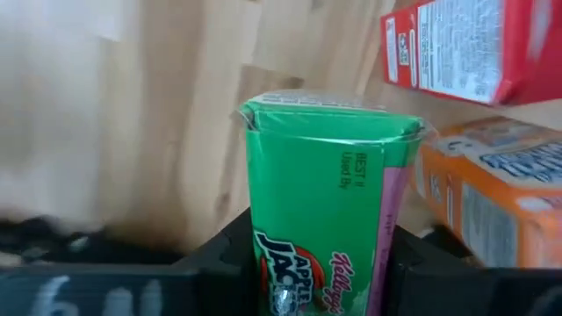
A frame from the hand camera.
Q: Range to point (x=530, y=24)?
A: 75 millimeters.
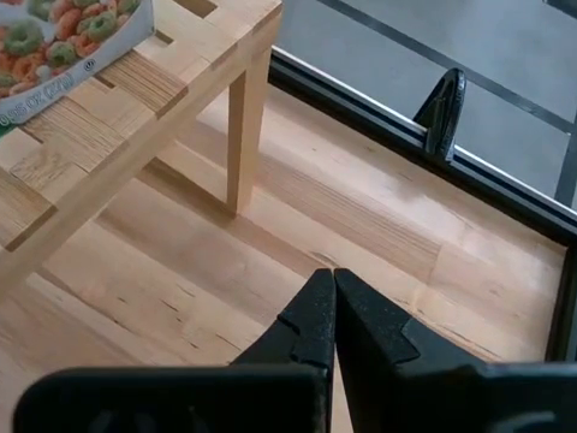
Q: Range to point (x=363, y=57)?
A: 1604 millimeters.
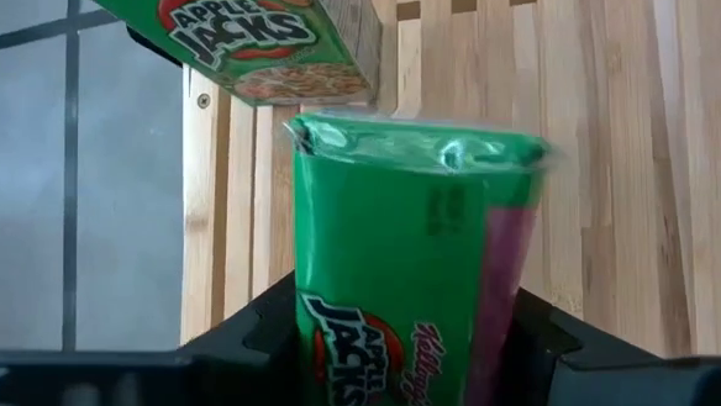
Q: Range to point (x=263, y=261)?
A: 211 millimeters.
